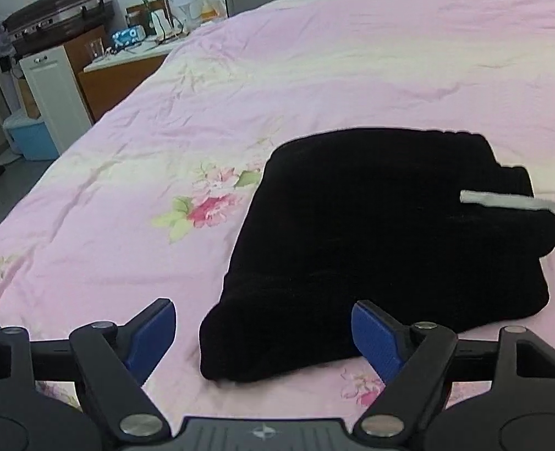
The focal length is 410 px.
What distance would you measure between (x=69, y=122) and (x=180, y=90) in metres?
1.376

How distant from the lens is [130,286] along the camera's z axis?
18.17 inches

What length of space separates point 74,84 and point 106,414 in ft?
6.875

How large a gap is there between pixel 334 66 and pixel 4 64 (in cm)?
197.3

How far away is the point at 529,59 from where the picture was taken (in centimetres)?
71.7

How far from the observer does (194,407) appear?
1.069ft

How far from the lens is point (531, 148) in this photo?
528 mm

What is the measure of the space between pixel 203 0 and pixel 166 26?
23.4 cm

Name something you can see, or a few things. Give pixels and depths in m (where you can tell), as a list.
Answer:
- pink floral bedcover (371, 60): 0.842 m
- black pants (377, 248)
- dark suitcase (60, 8): 1.574 m
- cluttered nightstand (130, 53): 1.666 m
- grey-white strip (508, 202): 0.358 m

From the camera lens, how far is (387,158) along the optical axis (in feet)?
1.409

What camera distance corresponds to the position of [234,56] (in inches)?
39.55

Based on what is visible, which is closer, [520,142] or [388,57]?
[520,142]

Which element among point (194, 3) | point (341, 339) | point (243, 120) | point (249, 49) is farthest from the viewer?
point (194, 3)

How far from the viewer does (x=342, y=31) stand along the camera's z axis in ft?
3.122

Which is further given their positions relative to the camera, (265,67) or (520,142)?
(265,67)

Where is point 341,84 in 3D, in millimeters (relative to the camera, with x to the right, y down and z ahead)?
(128, -278, 774)

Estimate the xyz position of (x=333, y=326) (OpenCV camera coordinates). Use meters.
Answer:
(0.048, 0.087, 0.341)

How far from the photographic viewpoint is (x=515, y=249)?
1.078ft
